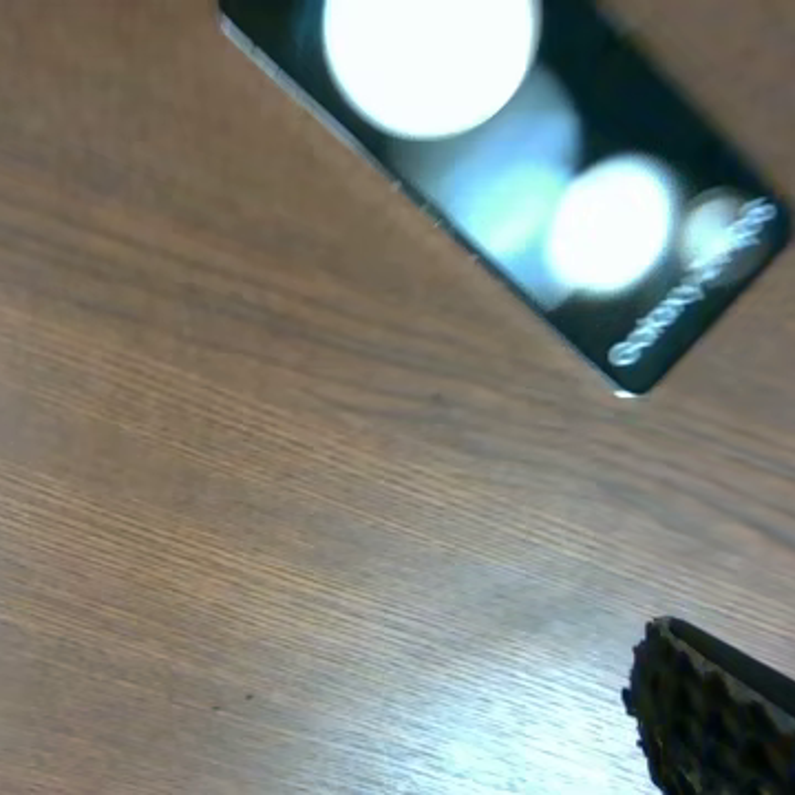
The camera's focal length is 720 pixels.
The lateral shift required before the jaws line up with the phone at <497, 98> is 5.0 centimetres to the right.
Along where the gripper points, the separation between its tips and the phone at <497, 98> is 13.8 centimetres.
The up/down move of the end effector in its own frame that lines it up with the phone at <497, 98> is 6.0 centimetres up.
